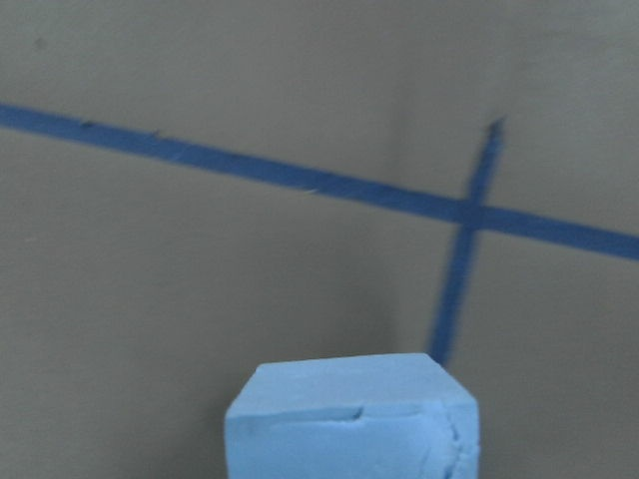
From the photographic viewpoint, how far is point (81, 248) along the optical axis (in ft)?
0.663

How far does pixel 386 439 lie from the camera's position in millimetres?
114

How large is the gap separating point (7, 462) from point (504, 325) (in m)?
0.217

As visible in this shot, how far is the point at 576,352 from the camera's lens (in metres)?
0.196

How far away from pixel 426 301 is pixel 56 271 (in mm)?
160

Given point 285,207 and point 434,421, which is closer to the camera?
point 434,421

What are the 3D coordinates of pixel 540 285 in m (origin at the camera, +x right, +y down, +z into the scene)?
(0.094, 0.019, 0.198)

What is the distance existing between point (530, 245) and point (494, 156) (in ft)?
0.138

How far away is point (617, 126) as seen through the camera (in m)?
0.205

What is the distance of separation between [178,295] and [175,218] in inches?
1.33

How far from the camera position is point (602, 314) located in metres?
0.197

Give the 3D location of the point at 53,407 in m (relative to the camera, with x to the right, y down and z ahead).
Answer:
(-0.113, 0.070, 0.196)

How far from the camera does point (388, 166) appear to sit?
0.667 feet

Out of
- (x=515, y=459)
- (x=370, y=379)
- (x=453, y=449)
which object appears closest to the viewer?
(x=453, y=449)

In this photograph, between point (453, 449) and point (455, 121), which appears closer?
point (453, 449)

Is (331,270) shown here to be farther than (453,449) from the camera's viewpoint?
Yes

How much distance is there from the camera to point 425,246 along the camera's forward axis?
0.200 metres

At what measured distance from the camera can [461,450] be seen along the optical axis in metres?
0.115

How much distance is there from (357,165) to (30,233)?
0.146m

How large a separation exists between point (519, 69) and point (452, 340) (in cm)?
12.4

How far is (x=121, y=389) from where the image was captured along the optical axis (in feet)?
0.645

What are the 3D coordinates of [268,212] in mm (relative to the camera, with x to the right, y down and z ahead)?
(-23, -13, 202)

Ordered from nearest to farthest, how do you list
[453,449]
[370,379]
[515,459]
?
[453,449] < [370,379] < [515,459]
